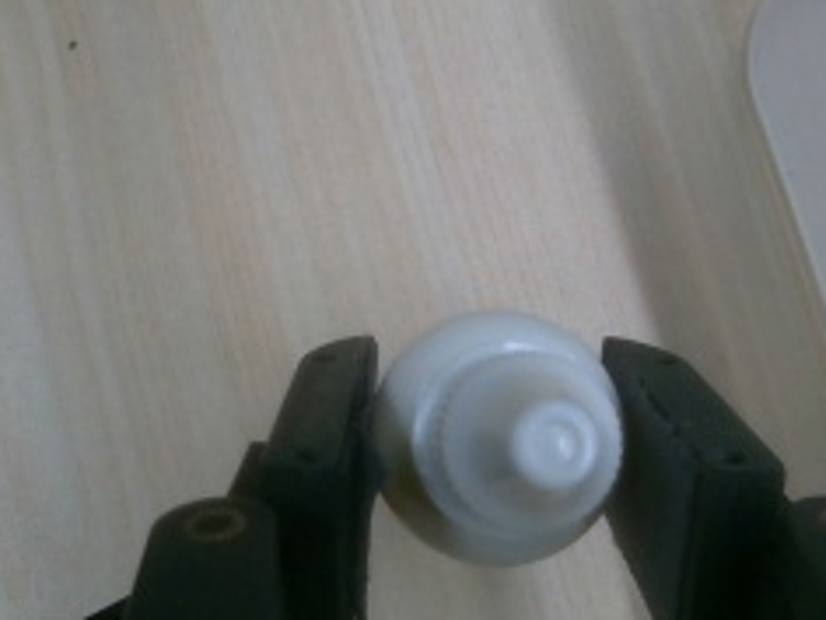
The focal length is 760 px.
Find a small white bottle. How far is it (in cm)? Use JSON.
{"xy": [502, 439], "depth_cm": 7.7}
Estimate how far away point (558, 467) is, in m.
0.076
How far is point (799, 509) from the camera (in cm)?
7.1
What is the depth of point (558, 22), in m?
0.154
